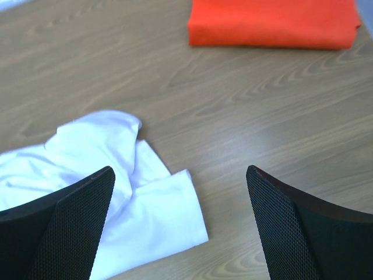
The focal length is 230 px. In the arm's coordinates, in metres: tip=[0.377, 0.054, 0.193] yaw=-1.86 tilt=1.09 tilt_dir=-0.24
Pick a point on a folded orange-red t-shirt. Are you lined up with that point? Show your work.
Folded orange-red t-shirt: at (273, 23)
Where the gripper would land if lowered straight down: (198, 181)
Offset right in the picture ~ 0.113 m
Offset up in the picture ~ 0.211 m
Picture right, in the arm's axes = (cos(yaw), sin(yaw)) = (cos(-1.86), sin(-1.86)) = (-0.285, -0.958)
Picture up, in the arm's axes = (-sin(yaw), cos(yaw)) = (0.958, -0.285)
Move = offset right * picture right + offset up * picture up = 0.113 * (-0.285, -0.958) + 0.211 * (0.958, -0.285) = (0.170, -0.168) m
New position = tip + move = (0.377, 0.054) + (0.170, -0.168) = (0.547, -0.114) m
Length of the move = sqrt(0.170**2 + (-0.168)**2) = 0.239 m
Lined up (within 0.02 m)? 0.239 >= 0.02, so no
